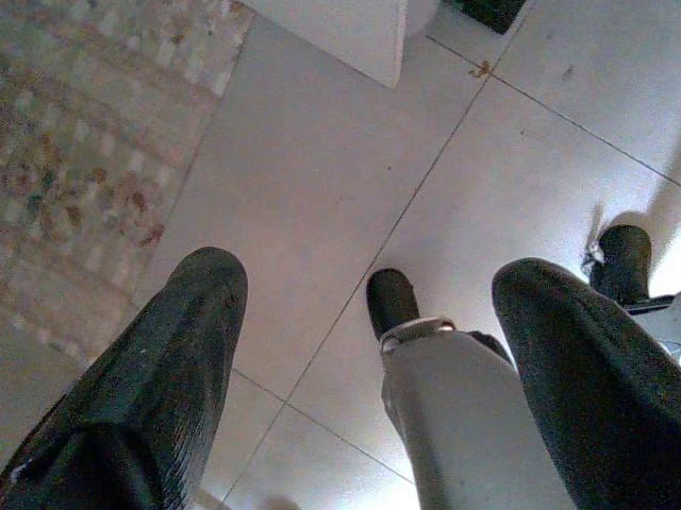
Checking the surface at (657, 145) against the surface at (99, 361), the farther from the camera turns out to be the surface at (657, 145).
The z-distance from the camera to the surface at (315, 45) is 24 inches.
The surface at (89, 154) is at a depth of 27 inches.
Between the surface at (210, 185) and the surface at (232, 334), the one closer to the camera is the surface at (232, 334).
From the viewpoint of this photo, the surface at (269, 270) is 26 inches away.
